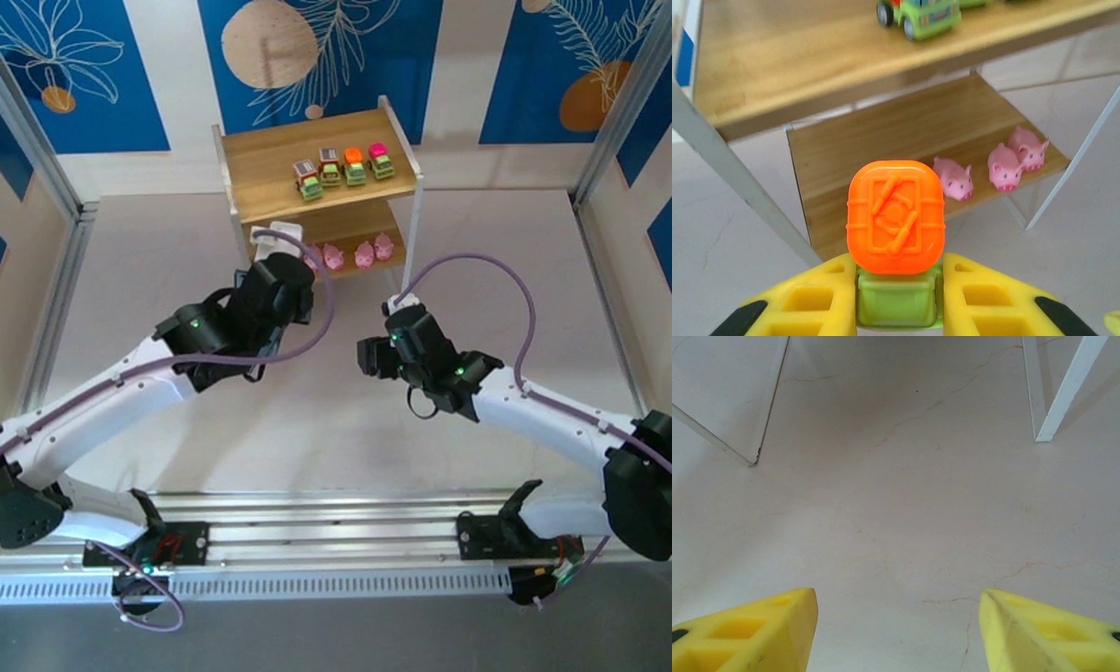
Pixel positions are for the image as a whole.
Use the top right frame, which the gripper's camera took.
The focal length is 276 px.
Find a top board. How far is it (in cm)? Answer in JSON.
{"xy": [798, 63], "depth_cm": 14.0}
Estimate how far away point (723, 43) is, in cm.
16.0
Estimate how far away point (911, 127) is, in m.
0.353
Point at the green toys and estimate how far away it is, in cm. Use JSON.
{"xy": [917, 16], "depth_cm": 13.4}
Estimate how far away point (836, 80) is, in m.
0.128
